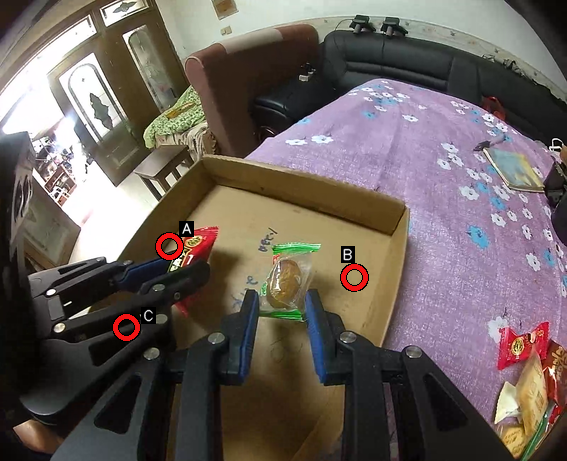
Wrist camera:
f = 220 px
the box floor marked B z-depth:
0.153 m
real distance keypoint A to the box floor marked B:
0.176 m
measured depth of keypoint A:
0.200 m
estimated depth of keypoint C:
0.072 m
